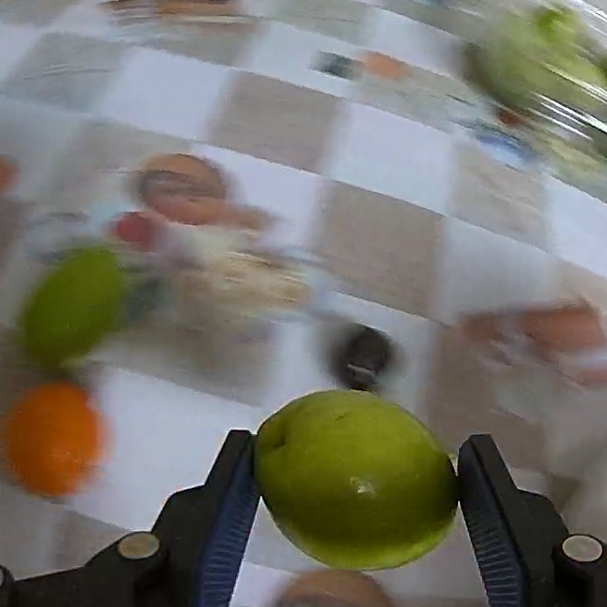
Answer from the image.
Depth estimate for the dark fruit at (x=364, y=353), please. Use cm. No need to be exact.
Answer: About 22 cm from the camera.
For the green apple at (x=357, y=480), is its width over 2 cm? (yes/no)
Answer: Yes
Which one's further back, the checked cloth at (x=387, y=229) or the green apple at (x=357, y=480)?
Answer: the checked cloth
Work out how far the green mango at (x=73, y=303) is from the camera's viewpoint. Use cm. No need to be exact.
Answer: Roughly 18 cm from the viewpoint.
